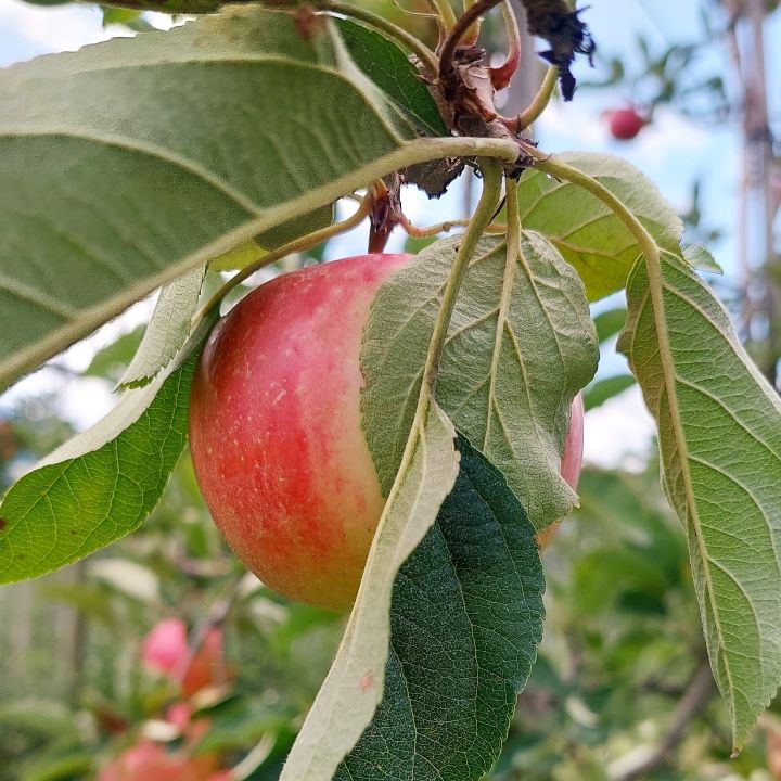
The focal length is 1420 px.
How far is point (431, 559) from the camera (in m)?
0.254
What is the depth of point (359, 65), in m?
0.240
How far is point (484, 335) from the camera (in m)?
0.268
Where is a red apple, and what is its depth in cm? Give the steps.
Location: (294, 431)
Endpoints: (294, 597), (297, 271)
Size in the image = √((297 - 294)² + (597 - 271)²) = 326 px
True size ≈ 6.2 cm
Depth = focal length × true size / size in the image = 1420 × 6.2 / 326 = 27.0 cm
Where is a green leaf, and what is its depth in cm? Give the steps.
Location: (456, 638)
Endpoints: (417, 778), (501, 475)
Size in the image = √((501 - 417)² + (778 - 475)²) = 314 px
True size ≈ 5.6 cm
Depth = focal length × true size / size in the image = 1420 × 5.6 / 314 = 25.3 cm
